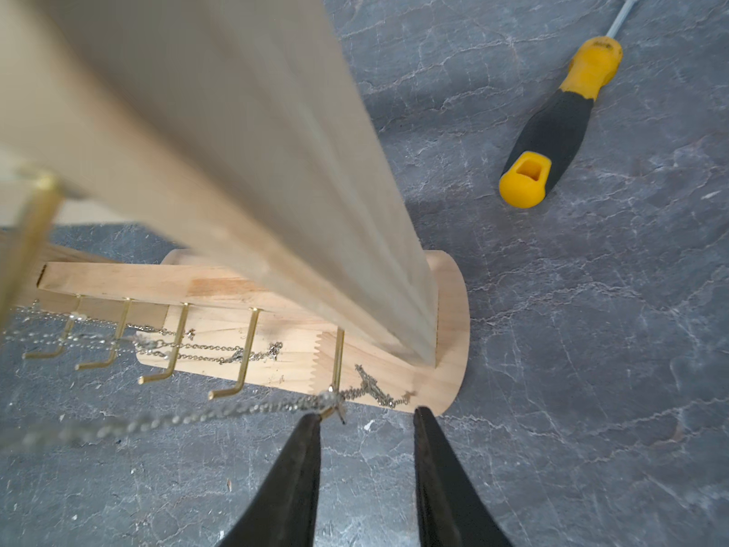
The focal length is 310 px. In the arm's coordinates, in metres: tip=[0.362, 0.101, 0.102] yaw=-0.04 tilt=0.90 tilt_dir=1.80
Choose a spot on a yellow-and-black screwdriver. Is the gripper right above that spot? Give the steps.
Yellow-and-black screwdriver: pixel (554, 128)
Where the gripper would land: (416, 421)
Error right in the picture ≈ 0.093 m
Error up in the picture ≈ 0.145 m
Picture right, in the arm's axes = (cos(yaw), sin(yaw)) = (cos(-0.04), sin(-0.04)) = (0.999, -0.040)
Picture up, in the arm's axes = (-sin(yaw), cos(yaw)) = (0.040, 0.999)
Move = error right * picture right + error up * picture up = 0.093 * (0.999, -0.040) + 0.145 * (0.040, 0.999) = (0.099, 0.141) m
Goal = tip + move = (0.362, 0.101) + (0.099, 0.141) = (0.461, 0.242) m
Distance to move = sqrt(0.099^2 + 0.141^2) = 0.172 m
Lined up (within 0.02 m)? 0.172 >= 0.02, so no
